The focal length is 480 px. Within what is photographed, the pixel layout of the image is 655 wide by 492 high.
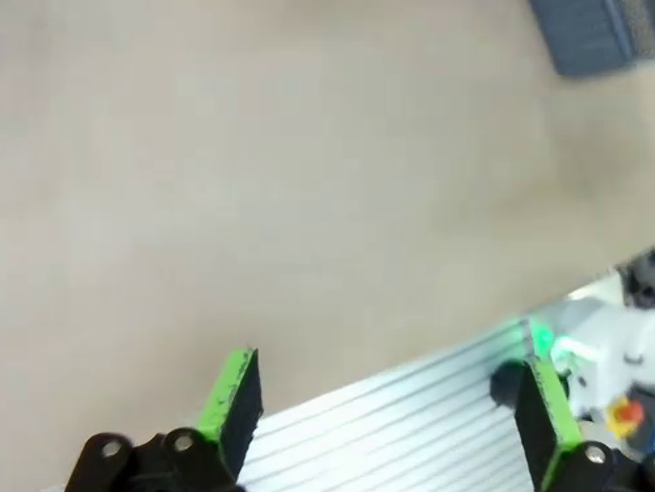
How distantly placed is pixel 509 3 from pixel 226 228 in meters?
0.445

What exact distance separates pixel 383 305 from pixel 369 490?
1.117ft

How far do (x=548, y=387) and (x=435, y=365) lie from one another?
0.579 metres

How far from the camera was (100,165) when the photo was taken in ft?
1.280

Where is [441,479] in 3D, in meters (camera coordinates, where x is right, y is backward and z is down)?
(0.176, -0.678, 0.372)

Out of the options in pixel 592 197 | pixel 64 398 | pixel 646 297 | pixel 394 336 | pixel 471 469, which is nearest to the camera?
pixel 64 398

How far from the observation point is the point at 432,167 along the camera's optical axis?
1.612ft

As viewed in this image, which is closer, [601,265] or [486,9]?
[486,9]

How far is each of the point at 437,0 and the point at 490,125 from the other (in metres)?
0.159

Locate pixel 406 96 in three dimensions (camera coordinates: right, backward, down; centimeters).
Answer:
(8.1, -47.9, -15.8)

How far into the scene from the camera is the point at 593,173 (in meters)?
0.572

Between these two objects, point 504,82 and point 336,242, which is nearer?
point 336,242

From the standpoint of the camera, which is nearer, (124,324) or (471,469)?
(124,324)

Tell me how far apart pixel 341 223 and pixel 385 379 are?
11.08 inches

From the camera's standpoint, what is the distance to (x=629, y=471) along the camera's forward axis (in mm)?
83

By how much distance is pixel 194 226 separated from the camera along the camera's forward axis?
419 mm

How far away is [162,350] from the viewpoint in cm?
41.1

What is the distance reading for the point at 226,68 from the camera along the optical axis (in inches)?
16.59

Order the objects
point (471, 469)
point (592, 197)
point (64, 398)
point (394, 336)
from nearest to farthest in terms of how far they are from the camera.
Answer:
point (64, 398), point (394, 336), point (592, 197), point (471, 469)

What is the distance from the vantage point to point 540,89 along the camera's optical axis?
0.537 m

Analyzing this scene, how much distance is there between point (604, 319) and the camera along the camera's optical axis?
2.138 feet

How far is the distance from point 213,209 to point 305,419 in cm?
32.8

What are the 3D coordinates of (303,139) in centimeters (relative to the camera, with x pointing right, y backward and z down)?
(-2.3, -44.7, -10.1)
